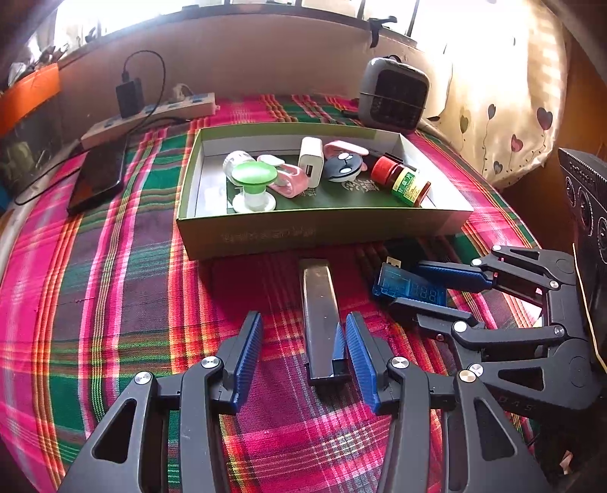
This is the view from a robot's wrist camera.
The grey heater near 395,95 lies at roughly 0.290 metres from the camera.
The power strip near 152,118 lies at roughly 0.265 metres from the camera.
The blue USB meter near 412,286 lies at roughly 0.140 metres from the camera.
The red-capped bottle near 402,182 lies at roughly 0.193 metres from the camera.
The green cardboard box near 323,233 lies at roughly 0.147 metres from the camera.
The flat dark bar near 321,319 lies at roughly 0.123 metres from the camera.
